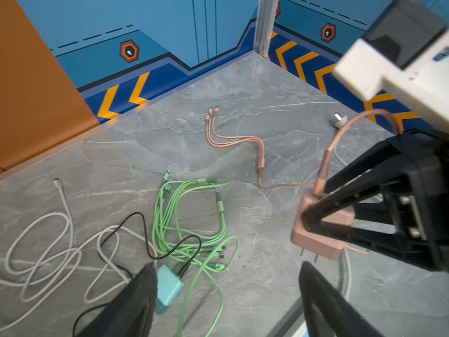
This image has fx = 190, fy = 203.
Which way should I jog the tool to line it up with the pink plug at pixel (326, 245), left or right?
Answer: right
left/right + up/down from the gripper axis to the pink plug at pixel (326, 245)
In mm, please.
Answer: 81 millimetres to the right, 37 millimetres down
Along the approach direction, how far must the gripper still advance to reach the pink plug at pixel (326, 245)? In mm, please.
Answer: 48 millimetres
